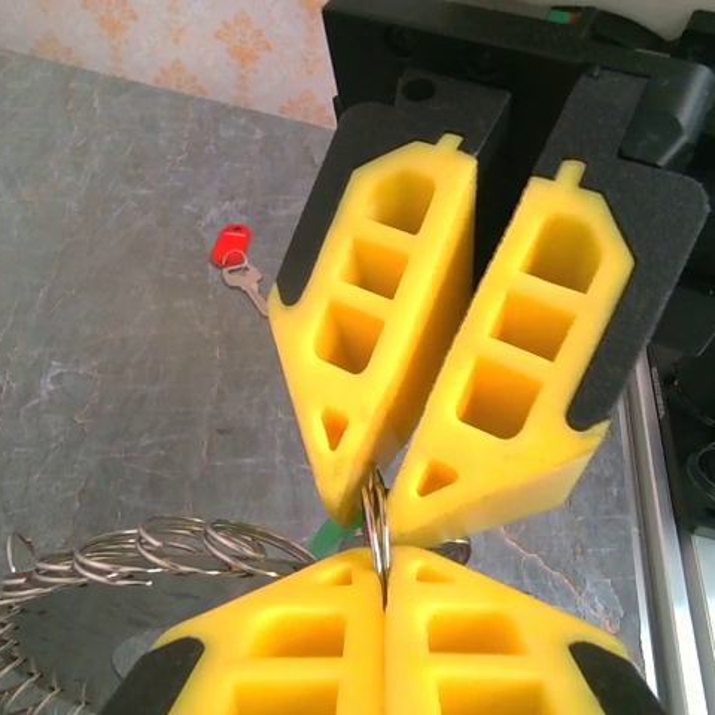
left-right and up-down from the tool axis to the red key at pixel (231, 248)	Left 11.0 cm, then down 3.9 cm
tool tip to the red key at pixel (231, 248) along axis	34.1 cm
